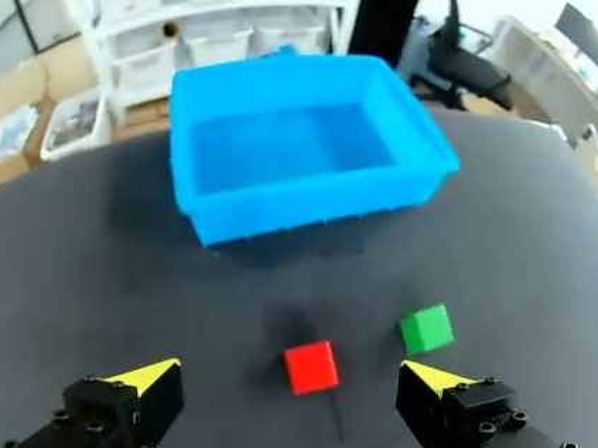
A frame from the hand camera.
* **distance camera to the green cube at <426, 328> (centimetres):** 20.5
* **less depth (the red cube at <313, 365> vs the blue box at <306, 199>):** red cube
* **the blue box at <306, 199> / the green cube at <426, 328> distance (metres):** 0.133
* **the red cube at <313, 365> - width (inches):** 1.3
